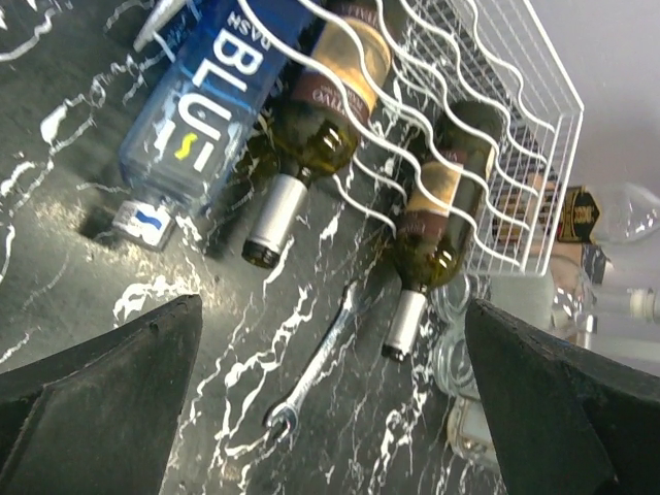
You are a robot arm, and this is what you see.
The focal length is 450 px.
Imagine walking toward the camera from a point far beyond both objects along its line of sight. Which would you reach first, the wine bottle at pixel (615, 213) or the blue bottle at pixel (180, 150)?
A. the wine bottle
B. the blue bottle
A. the wine bottle

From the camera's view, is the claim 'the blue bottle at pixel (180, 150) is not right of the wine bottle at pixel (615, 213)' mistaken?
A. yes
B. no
B. no

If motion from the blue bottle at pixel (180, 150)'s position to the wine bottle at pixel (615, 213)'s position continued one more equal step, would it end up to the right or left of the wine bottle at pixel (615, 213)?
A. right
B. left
A. right

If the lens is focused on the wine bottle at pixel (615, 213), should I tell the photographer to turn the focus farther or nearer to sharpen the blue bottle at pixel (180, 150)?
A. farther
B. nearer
B. nearer

